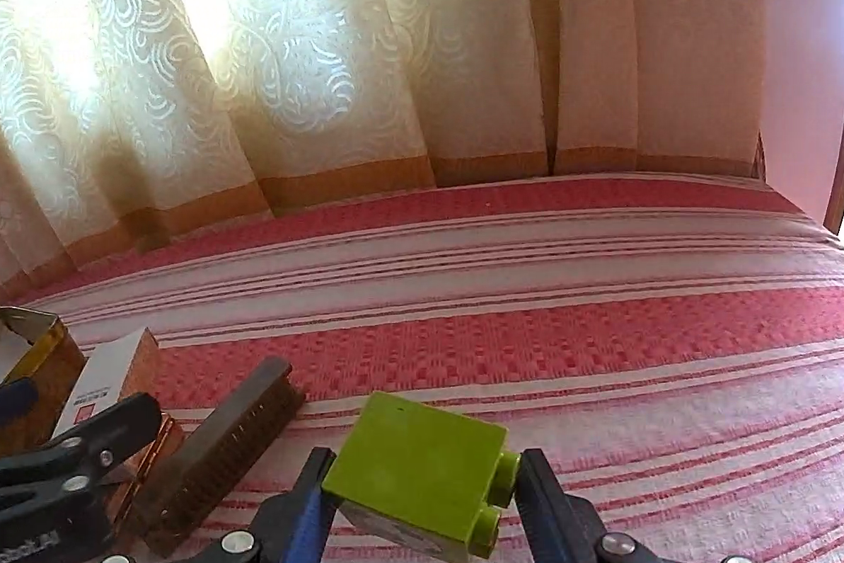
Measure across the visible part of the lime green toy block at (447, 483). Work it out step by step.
True span ≈ 4.4 cm
Endpoints: (341, 446), (507, 505)
Span in the image = sqrt((507 - 341)^2 + (505 - 446)^2) = 176 px
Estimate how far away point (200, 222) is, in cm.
36.6
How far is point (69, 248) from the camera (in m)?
0.354
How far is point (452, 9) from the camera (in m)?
0.261
